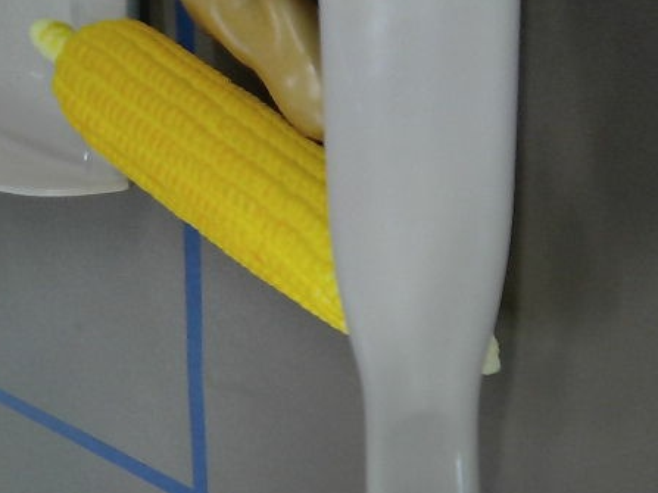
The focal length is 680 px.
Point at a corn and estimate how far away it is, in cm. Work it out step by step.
Location: (189, 136)
Edges: (167, 206), (252, 97)
Size in pixels = sqrt((252 - 167)^2 + (206 - 97)^2) = 138 px
Actual size: about 4.4 cm
Depth = focal length * actual size / size in pixels = 680 * 4.4 / 138 = 21.7 cm
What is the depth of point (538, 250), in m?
0.204
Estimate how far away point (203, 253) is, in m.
0.289
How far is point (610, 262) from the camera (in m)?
0.192
